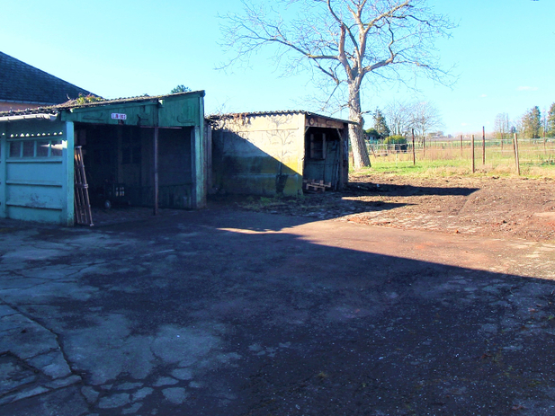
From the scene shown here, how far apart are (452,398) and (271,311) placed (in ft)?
7.60

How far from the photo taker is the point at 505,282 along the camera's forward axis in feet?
20.8

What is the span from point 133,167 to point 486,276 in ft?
39.6

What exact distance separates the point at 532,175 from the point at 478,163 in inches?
308

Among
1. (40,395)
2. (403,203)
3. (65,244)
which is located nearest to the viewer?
(40,395)

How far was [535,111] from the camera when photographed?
74.3 m

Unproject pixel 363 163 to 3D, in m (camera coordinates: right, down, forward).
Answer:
(4.86, -2.64, 29.80)

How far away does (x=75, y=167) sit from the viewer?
40.1 ft

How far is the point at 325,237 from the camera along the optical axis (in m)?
9.79

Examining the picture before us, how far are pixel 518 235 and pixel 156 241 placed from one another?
640 cm

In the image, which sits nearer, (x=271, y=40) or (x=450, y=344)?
(x=450, y=344)

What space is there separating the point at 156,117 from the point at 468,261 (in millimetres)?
8374

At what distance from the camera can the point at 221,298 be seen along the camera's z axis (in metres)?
6.04

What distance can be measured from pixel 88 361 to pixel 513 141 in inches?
962

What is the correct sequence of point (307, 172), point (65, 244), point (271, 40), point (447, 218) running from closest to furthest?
1. point (65, 244)
2. point (447, 218)
3. point (307, 172)
4. point (271, 40)

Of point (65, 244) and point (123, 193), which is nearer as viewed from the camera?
point (65, 244)

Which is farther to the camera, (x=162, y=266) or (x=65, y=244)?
(x=65, y=244)

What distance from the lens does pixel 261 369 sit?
4.13 m

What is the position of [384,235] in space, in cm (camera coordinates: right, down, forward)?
(196, 46, 985)

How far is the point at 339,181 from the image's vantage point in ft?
63.4

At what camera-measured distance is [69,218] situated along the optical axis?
1158 cm

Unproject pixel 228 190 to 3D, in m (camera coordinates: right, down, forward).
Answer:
(-1.62, -0.65, 17.75)

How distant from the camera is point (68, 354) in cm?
449
